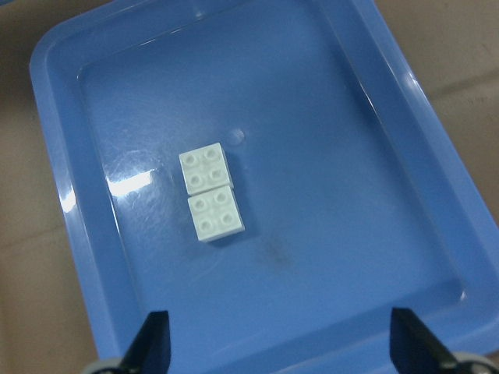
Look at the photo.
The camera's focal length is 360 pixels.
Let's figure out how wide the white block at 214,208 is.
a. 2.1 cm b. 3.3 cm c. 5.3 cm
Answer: b
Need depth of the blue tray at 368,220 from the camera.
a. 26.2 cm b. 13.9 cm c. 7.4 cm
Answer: a
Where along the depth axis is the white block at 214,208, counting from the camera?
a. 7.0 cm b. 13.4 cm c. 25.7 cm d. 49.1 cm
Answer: c
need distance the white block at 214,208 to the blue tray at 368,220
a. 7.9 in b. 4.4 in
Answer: b
